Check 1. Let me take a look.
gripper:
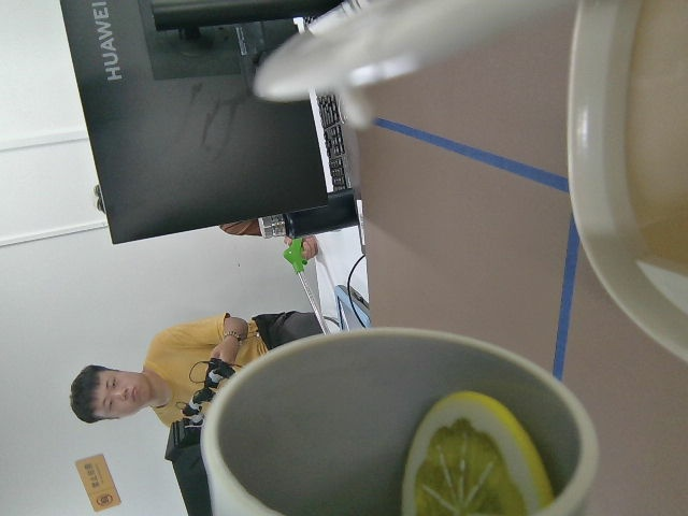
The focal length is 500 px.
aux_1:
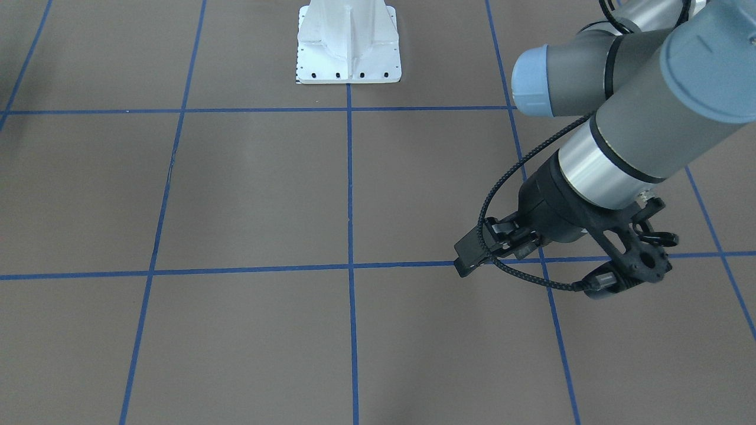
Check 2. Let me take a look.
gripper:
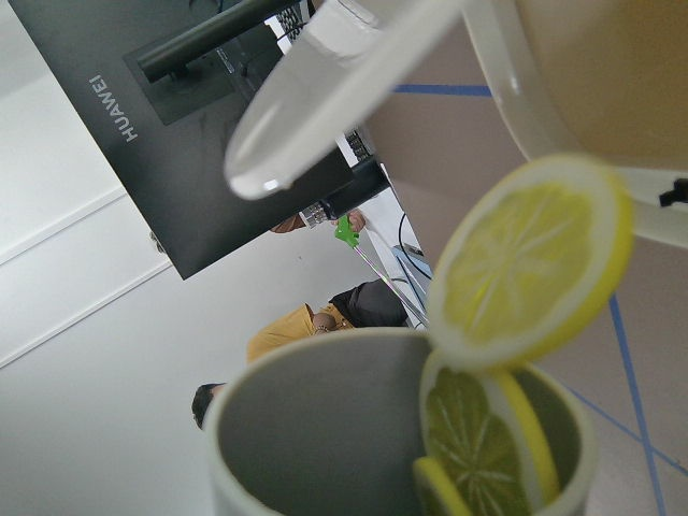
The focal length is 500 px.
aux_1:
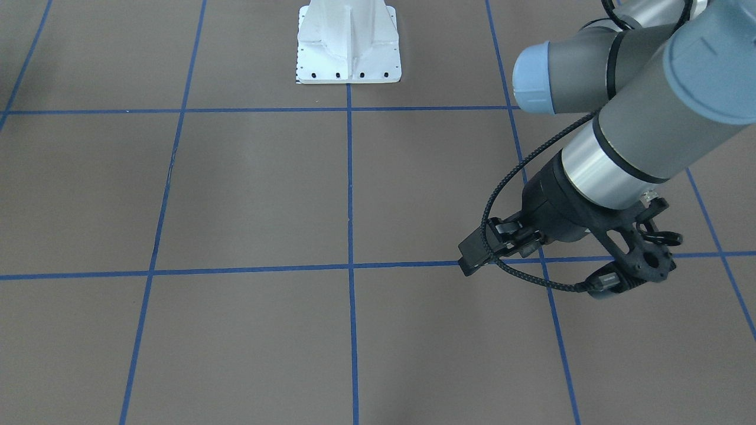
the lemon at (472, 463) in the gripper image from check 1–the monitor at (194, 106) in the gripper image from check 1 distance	67 cm
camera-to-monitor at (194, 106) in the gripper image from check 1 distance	70 cm
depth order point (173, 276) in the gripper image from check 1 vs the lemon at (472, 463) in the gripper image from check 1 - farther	point (173, 276) in the gripper image from check 1
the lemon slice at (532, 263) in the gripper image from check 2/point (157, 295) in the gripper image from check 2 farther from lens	point (157, 295) in the gripper image from check 2
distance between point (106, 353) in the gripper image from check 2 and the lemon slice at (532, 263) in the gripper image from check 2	285 cm
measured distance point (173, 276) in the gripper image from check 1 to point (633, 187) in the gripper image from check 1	271 cm
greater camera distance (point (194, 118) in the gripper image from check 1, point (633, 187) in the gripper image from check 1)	point (194, 118) in the gripper image from check 1
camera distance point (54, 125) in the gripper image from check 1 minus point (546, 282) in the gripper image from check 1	183 cm
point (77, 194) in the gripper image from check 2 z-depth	236 cm
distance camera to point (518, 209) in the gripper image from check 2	14 cm
